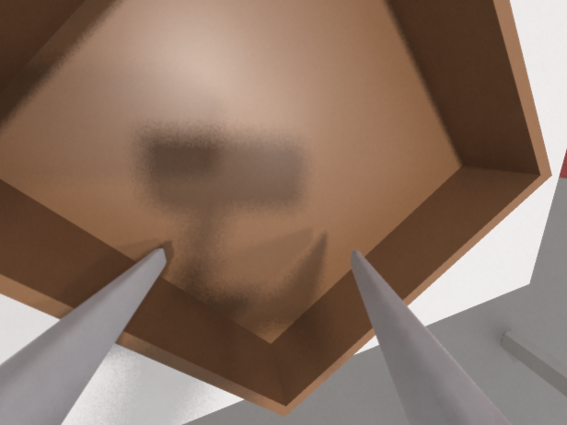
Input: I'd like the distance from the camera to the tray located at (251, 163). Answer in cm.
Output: Approximately 10.0 centimeters.
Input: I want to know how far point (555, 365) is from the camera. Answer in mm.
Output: 1362 millimeters from the camera.
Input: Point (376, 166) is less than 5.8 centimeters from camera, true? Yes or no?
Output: no
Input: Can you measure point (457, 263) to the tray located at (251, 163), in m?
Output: Roughly 0.157 meters.
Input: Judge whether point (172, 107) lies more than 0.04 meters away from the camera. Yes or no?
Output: yes
